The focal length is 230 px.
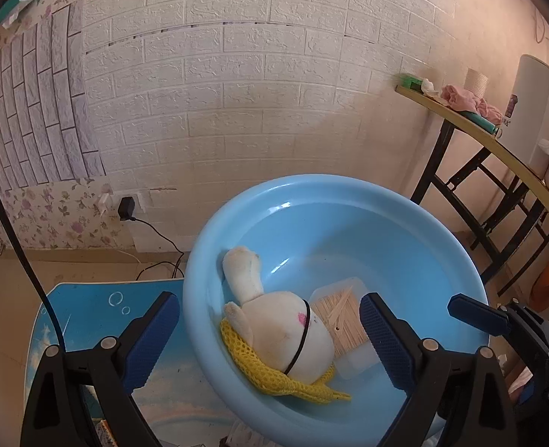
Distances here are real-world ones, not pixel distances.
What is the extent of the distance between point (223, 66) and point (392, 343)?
0.591 m

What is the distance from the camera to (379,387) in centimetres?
14.6

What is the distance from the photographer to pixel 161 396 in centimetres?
14.2

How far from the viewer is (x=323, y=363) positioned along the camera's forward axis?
0.137 metres

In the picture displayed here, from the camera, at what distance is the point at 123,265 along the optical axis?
83.4 centimetres

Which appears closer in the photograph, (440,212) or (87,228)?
(87,228)

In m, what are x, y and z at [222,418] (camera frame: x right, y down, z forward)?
(-0.042, 0.161, 0.137)

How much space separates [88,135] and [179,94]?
31.1 centimetres

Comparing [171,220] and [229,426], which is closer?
[229,426]

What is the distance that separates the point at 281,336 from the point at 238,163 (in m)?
0.579

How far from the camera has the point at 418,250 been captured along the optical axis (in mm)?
216

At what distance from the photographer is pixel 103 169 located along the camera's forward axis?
1.845 ft

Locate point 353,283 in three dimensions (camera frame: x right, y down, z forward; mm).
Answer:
(91, 68, 249)

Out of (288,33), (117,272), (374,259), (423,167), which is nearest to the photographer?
(374,259)

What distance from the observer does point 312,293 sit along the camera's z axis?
234 millimetres

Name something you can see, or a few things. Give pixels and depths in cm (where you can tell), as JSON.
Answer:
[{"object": "white kettle", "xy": [534, 109]}, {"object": "yellow net bag", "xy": [278, 380]}, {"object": "light blue basin", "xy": [398, 241], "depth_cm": 23.4}, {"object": "pink cloth", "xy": [470, 101]}, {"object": "white plush bunny", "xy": [286, 331], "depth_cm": 13.4}, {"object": "black-legged folding table", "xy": [493, 143]}]

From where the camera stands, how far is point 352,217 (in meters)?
0.253

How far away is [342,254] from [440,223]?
12.2 cm
